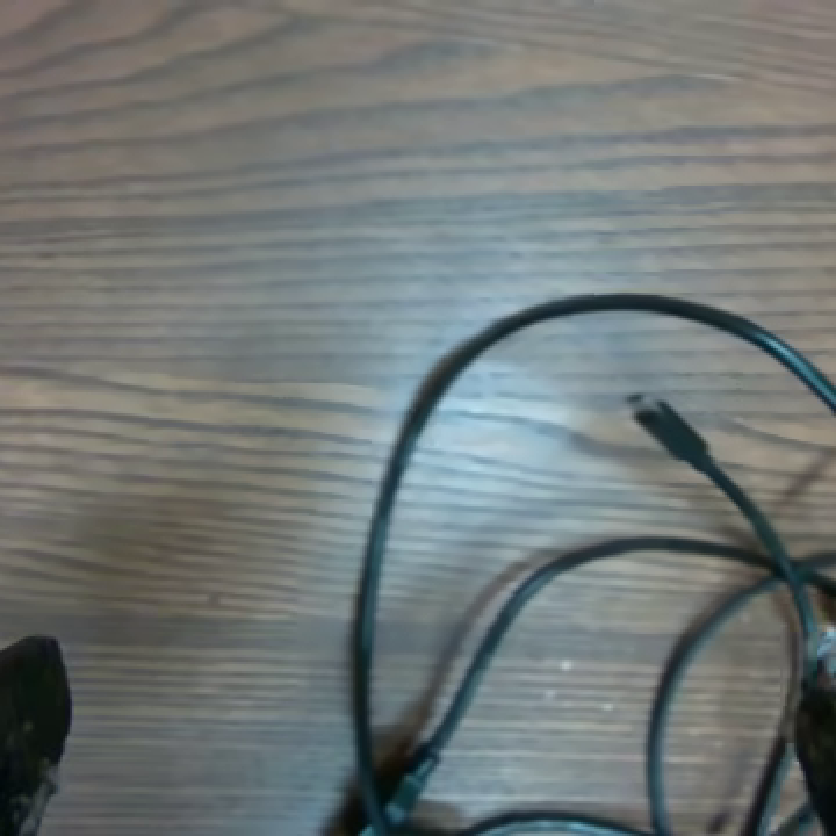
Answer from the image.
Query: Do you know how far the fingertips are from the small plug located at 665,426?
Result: From the fingertips, the distance to the small plug located at 665,426 comes to 0.179 metres.
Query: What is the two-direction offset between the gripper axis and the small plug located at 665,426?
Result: To line the gripper up with the small plug located at 665,426 in its own frame, it should move 0.074 metres right and 0.042 metres down.
